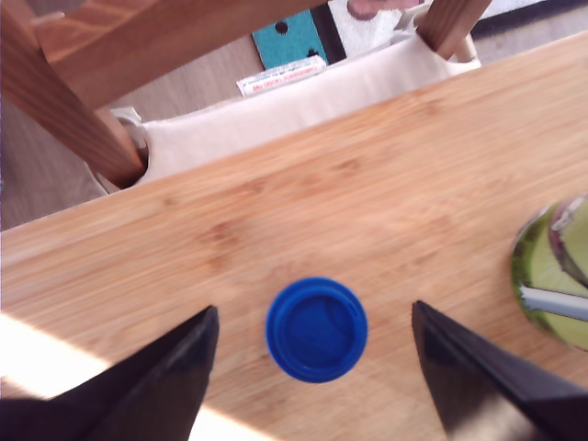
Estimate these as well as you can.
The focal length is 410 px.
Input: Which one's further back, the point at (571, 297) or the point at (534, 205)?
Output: The point at (534, 205)
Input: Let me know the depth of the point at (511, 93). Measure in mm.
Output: 214 mm
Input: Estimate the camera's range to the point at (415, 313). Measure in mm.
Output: 126 mm
